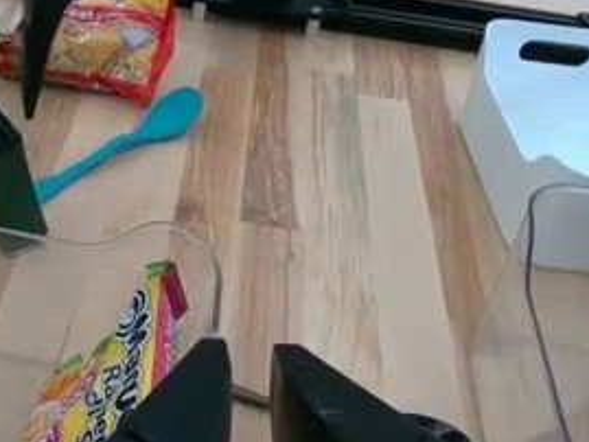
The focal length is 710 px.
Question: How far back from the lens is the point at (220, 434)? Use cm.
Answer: 7.3 centimetres

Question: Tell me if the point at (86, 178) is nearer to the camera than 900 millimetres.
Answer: Yes

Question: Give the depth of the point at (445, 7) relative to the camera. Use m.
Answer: 0.744 metres

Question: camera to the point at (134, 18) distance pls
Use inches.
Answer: 21.8 inches

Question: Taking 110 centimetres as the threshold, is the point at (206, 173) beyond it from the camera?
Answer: No

